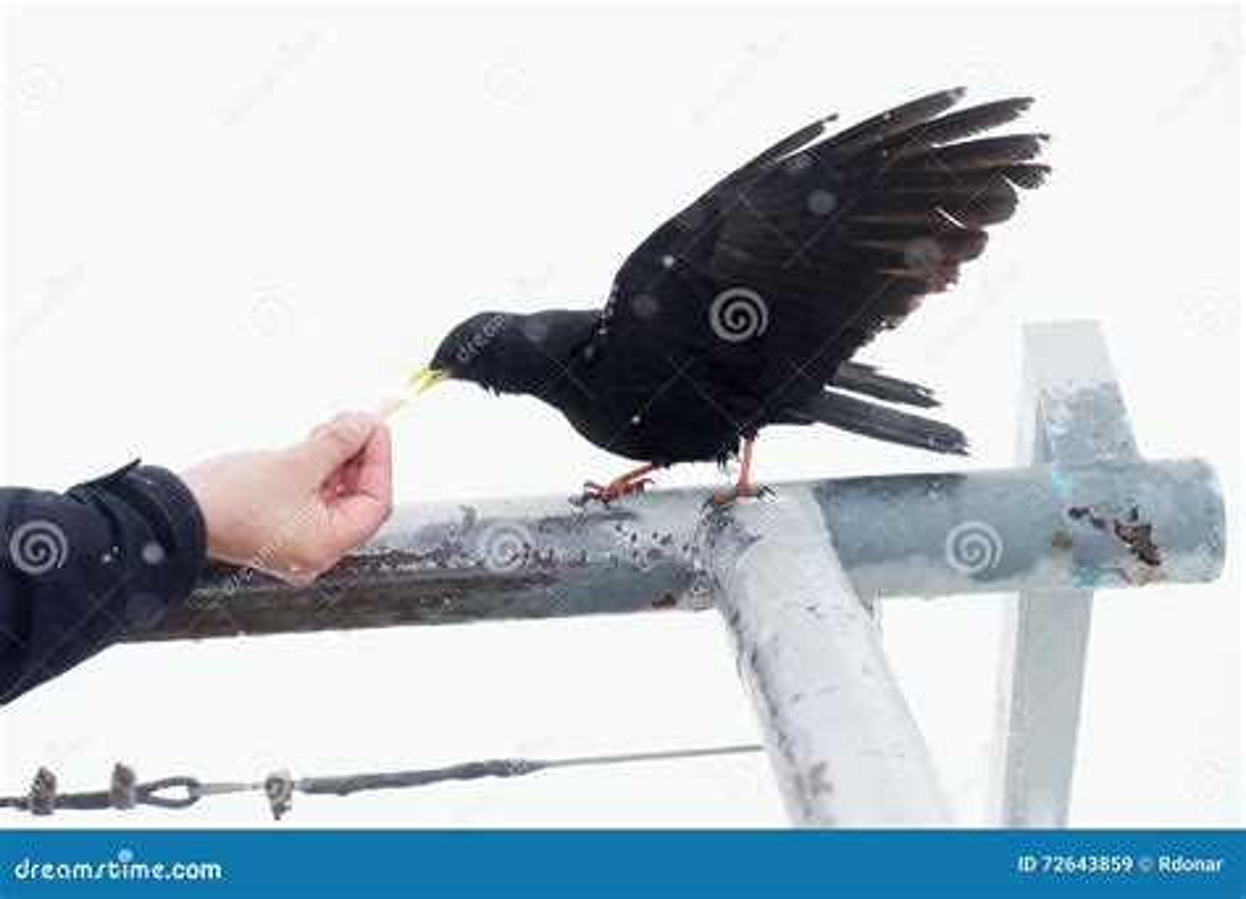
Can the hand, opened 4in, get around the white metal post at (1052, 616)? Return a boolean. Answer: true
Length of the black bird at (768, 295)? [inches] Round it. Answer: 16in
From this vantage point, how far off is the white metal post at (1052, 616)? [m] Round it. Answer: 1.47m
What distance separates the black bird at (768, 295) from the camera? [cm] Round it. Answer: 152cm
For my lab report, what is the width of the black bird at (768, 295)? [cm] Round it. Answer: 17cm
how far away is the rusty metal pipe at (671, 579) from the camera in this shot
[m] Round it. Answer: 1.37m
